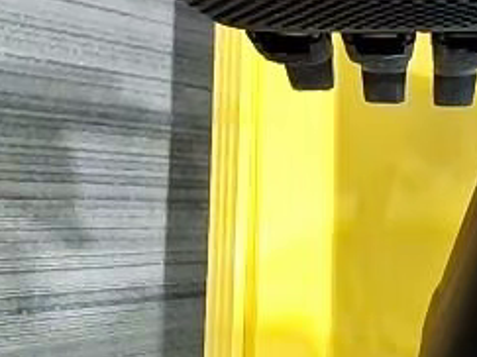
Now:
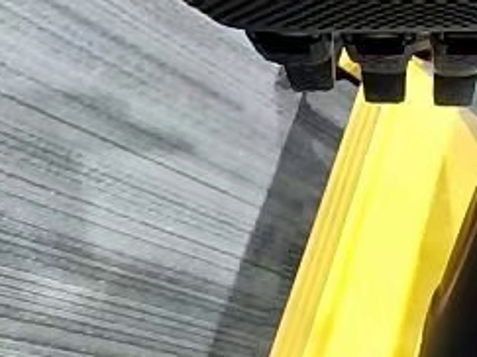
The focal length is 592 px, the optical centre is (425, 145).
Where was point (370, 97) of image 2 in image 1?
on the gripper
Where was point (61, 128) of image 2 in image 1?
out of view
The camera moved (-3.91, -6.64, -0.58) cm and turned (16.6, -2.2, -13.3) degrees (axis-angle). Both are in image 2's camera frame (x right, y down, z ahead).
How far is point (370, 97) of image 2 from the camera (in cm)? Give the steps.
Same point in image 1: it moves with the camera, so can't triangulate
Estimated depth: about 18.7 cm
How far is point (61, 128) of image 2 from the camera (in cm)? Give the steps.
Same point in image 1: out of view, so can't triangulate
Estimated depth: about 52.0 cm
